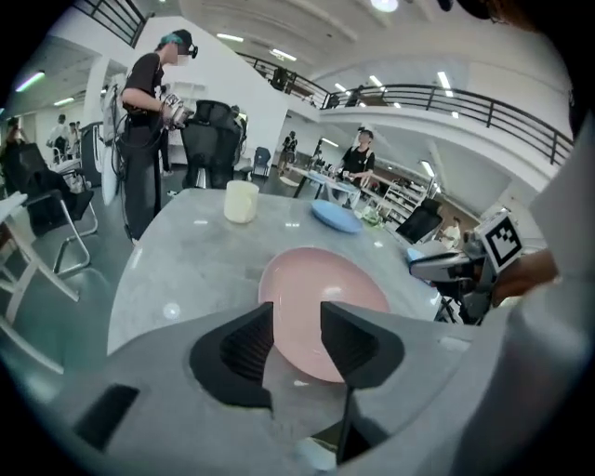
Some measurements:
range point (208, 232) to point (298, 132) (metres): 6.35
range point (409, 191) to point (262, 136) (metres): 3.53
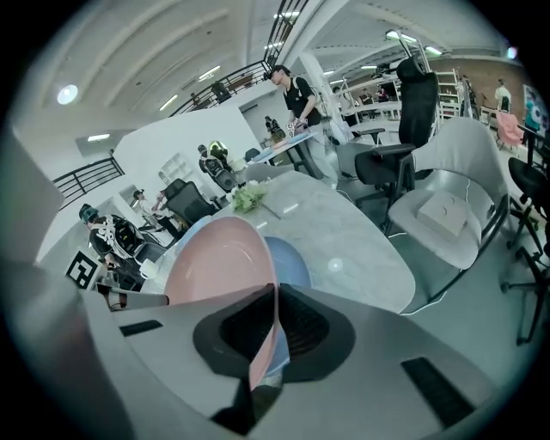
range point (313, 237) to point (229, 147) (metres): 3.80
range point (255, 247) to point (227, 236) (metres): 0.06
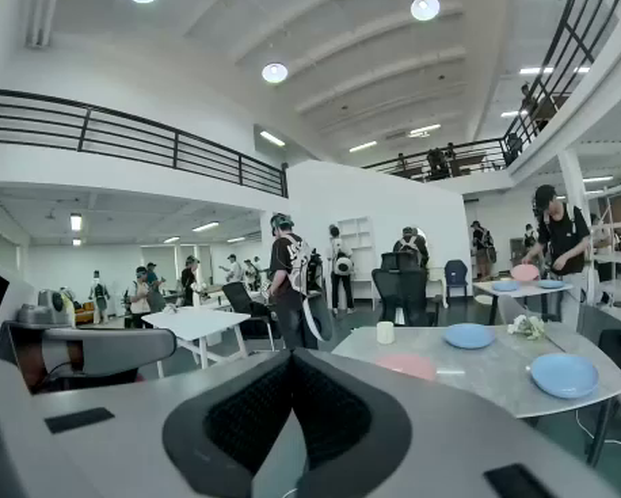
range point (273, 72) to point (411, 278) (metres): 4.58
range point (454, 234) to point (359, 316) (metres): 2.46
